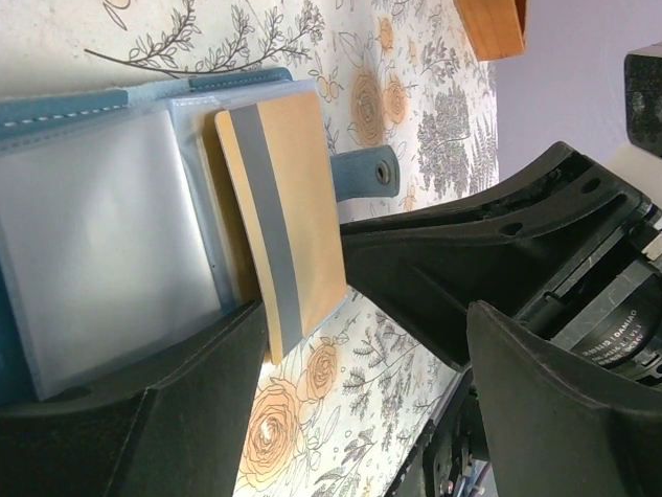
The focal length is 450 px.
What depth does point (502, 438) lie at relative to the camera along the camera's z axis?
106 millimetres

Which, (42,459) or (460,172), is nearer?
(42,459)

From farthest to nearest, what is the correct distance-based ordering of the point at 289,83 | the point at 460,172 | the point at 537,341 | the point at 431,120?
1. the point at 460,172
2. the point at 431,120
3. the point at 289,83
4. the point at 537,341

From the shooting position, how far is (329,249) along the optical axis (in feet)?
0.573

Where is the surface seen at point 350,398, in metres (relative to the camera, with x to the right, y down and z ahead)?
(0.011, 0.080, 0.239)

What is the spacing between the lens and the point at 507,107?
1.925 ft

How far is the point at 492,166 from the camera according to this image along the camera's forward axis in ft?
1.758

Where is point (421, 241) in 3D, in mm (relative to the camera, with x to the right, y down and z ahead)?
(38, -3, 182)

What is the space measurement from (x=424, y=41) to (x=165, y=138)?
27.1 centimetres

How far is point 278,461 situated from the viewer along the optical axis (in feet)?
0.615

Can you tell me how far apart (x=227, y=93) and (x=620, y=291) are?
0.153 metres

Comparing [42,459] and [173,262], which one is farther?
[173,262]

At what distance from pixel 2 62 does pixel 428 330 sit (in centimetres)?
16.3

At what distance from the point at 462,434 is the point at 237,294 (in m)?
0.331

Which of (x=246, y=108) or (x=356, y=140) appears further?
(x=356, y=140)

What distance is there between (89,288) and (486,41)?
44.3 cm

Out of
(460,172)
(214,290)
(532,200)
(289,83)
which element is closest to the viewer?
(214,290)

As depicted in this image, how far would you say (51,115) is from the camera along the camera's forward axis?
0.316 ft

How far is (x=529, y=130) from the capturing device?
0.582 m

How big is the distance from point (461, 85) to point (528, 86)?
21.5 cm

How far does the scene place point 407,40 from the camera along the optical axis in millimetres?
297

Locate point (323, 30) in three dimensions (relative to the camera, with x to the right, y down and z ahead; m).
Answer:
(-0.003, -0.101, 0.211)

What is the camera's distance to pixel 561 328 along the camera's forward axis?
17.0 cm
